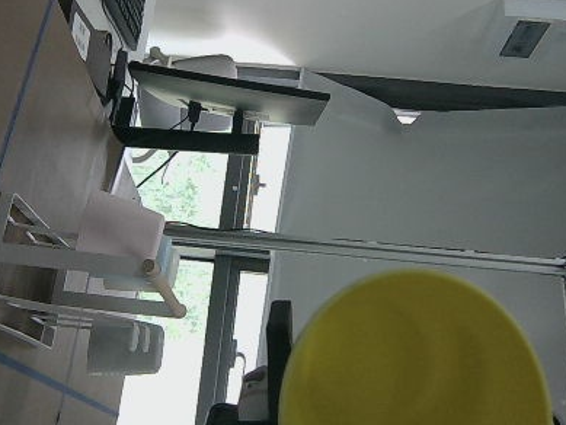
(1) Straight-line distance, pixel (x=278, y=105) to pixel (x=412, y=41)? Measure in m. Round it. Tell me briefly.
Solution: Around 1.88 metres, point to point.
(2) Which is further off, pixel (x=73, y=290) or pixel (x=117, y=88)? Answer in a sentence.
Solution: Pixel (x=117, y=88) lies farther out.
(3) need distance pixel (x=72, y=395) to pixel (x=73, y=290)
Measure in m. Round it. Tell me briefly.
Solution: Looks like 0.17 metres.
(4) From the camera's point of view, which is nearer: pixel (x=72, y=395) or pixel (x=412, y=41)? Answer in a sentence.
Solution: Pretty sure it's pixel (x=72, y=395).
